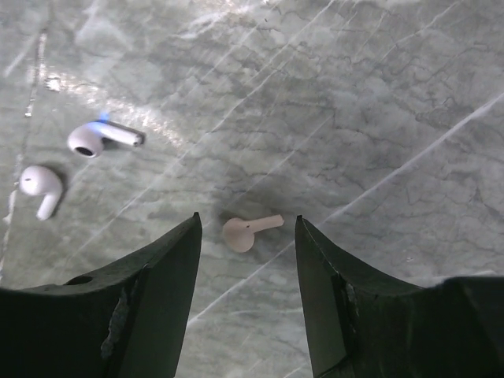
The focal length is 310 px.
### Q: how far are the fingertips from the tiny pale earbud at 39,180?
~10 centimeters

